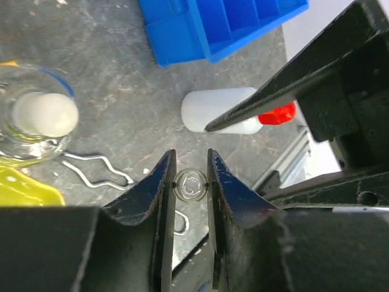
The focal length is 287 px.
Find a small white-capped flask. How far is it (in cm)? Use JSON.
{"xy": [20, 117], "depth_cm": 17.9}
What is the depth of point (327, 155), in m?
0.762
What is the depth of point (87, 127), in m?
0.292
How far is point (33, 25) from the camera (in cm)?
25.1
